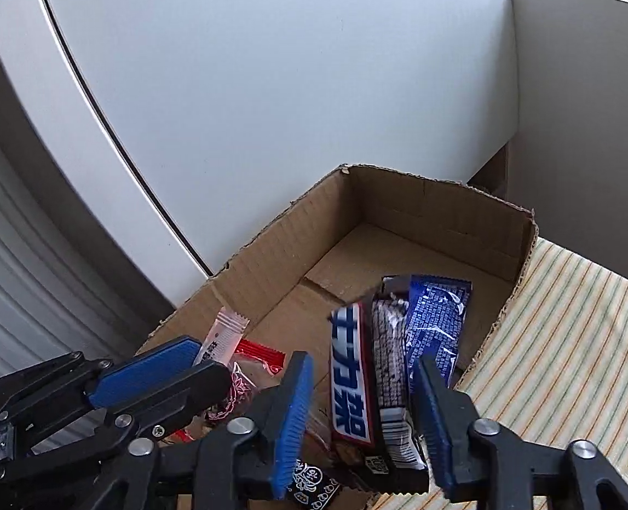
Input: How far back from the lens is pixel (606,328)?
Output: 159 mm
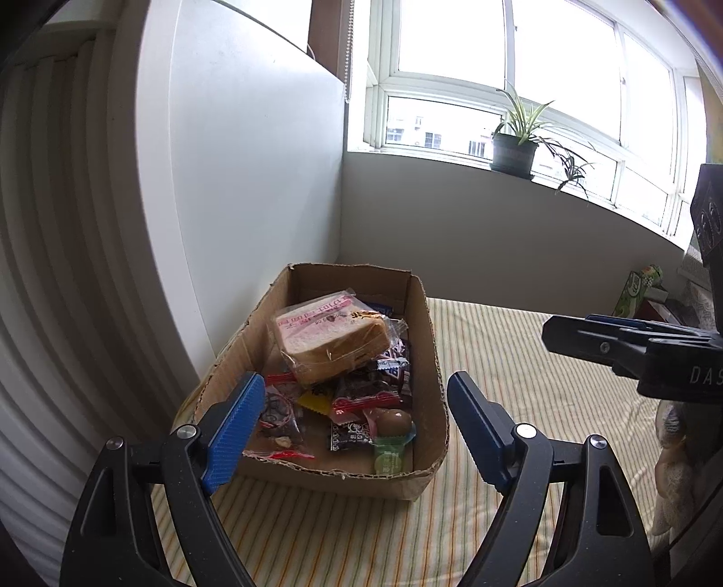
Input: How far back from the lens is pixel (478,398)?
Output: 89 mm
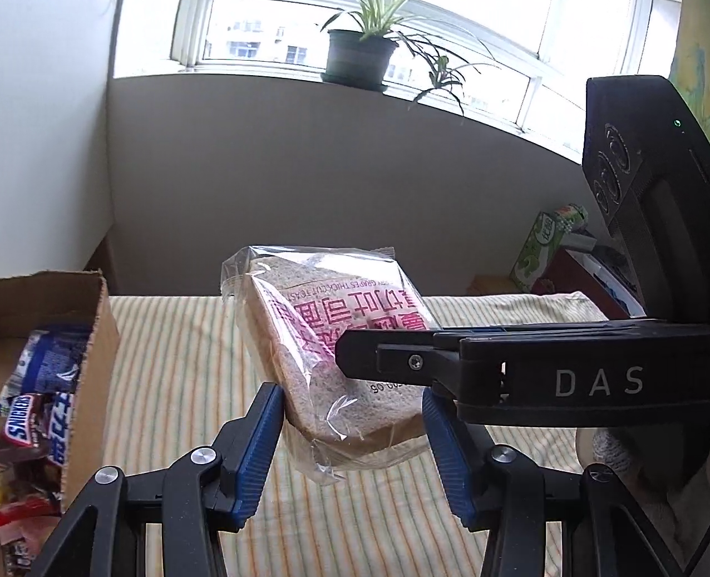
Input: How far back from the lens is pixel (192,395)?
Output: 221 mm
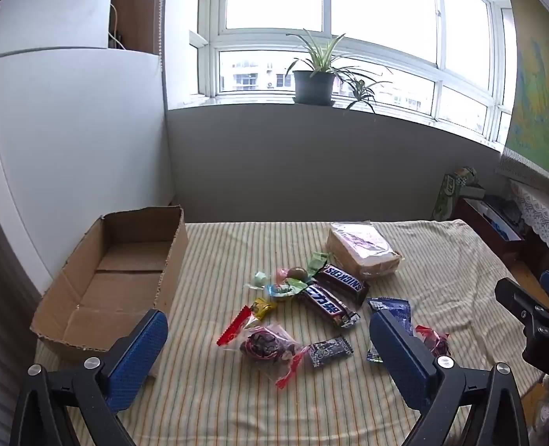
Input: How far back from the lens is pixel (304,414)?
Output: 170 mm
